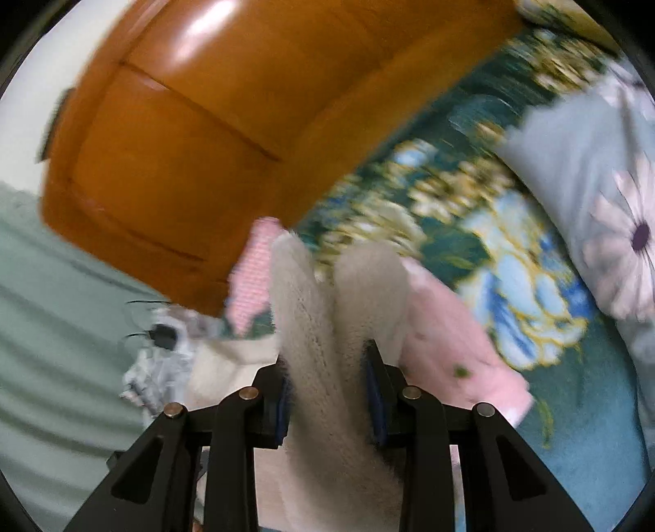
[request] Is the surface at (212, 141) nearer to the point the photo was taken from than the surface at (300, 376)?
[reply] no
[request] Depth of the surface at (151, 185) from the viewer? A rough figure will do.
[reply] 326 mm
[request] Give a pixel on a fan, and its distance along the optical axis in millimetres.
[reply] No fan in view, so I can't say.
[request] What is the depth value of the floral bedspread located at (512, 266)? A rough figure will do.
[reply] 209 mm
